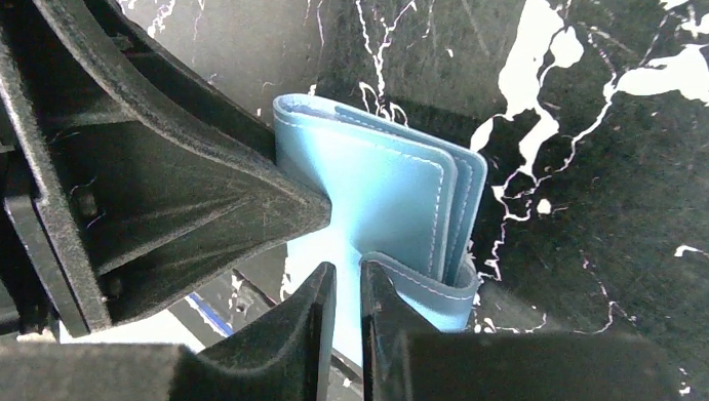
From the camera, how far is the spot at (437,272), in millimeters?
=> The camera is 140 mm from the spot at (437,272).
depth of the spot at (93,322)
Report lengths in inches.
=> About 4.7 in from the camera.
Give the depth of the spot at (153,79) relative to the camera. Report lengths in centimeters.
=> 13.1 cm.
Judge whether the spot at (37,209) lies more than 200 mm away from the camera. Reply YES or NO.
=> NO
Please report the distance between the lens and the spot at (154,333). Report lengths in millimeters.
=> Approximately 447 mm.
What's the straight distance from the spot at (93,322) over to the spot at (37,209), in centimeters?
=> Straight line: 3.9 cm.
